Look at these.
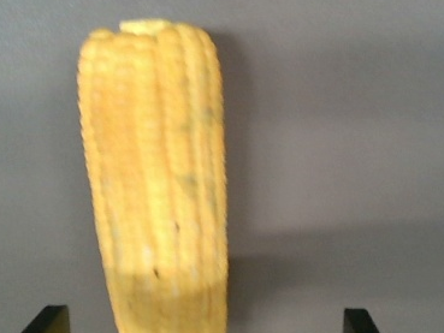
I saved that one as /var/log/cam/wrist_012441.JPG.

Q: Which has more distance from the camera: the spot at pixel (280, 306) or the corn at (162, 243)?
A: the spot at pixel (280, 306)
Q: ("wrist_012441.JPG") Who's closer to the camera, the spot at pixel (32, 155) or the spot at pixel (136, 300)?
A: the spot at pixel (136, 300)
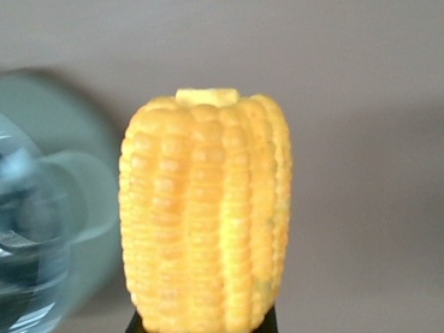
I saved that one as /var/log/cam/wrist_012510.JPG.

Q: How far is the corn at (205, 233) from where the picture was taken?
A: 11.9 cm
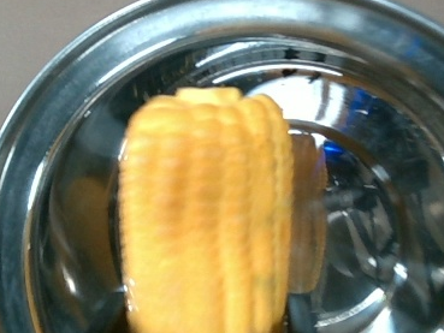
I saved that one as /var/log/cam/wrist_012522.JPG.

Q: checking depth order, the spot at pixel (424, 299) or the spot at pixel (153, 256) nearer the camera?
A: the spot at pixel (153, 256)
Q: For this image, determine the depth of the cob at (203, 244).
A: 14.1 cm
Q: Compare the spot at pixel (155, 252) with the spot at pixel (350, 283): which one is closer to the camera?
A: the spot at pixel (155, 252)
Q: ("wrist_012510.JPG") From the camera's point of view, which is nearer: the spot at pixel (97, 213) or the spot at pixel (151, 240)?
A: the spot at pixel (151, 240)
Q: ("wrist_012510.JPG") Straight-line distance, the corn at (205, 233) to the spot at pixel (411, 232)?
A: 35.9 cm
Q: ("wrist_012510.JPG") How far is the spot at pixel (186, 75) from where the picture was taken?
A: 43.5 cm
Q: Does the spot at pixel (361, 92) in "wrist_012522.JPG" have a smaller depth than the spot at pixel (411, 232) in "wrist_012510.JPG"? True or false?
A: true
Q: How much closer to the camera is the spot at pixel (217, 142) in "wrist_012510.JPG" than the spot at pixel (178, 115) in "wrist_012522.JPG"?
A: 2.1 cm
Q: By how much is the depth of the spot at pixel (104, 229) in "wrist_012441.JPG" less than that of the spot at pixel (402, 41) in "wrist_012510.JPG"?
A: 22.0 cm
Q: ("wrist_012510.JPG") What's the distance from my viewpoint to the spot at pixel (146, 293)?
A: 12.6 cm
